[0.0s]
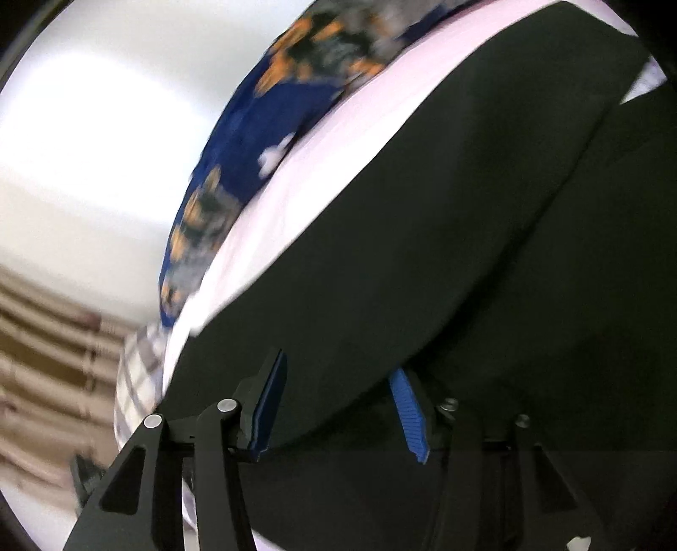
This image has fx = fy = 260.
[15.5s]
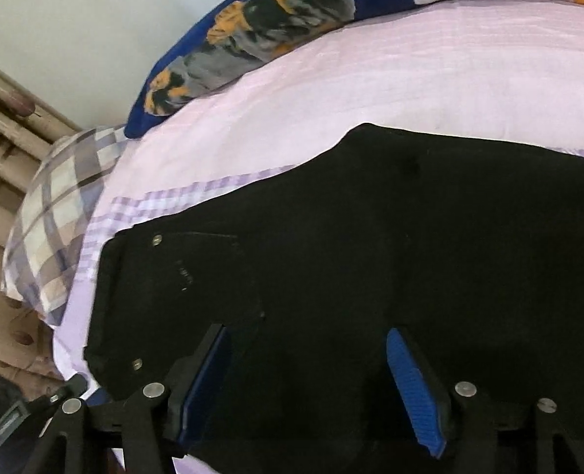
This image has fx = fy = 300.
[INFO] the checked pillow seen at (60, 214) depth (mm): 532
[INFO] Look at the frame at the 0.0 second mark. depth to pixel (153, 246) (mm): 620
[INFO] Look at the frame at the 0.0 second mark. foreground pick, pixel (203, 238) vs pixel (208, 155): pixel (208, 155)
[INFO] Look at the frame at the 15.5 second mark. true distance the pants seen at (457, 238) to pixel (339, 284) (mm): 64
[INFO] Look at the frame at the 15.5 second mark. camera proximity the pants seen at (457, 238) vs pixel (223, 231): pants seen at (457, 238)
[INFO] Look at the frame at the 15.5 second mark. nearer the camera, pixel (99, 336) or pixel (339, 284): pixel (339, 284)
